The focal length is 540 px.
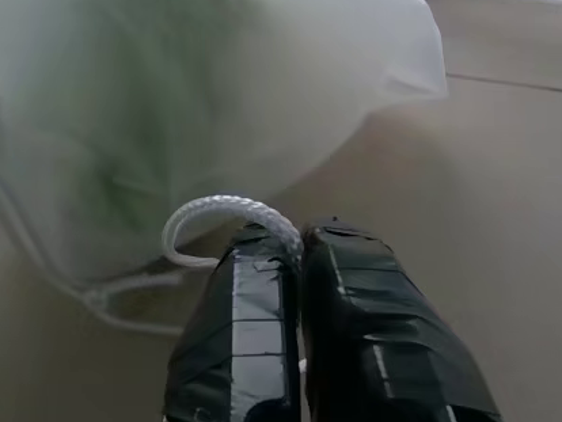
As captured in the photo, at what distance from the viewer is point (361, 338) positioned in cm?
6.3

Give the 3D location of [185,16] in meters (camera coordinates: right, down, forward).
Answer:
(-0.027, -0.054, 0.146)

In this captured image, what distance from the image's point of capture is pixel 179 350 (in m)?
0.064

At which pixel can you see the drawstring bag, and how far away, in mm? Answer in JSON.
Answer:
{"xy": [150, 67], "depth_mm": 147}

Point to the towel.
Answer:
(128, 82)

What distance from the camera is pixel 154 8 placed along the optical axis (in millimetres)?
142

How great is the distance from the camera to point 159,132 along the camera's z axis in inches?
6.00

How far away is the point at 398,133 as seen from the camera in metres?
0.231

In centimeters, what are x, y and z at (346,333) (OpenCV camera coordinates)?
(0.8, 1.4, 6.5)

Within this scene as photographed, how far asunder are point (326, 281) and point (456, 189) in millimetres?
152

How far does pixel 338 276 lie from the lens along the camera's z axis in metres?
0.072

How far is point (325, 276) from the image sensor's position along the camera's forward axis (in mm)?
75

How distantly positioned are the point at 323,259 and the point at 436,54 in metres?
0.139

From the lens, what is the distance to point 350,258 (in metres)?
0.077
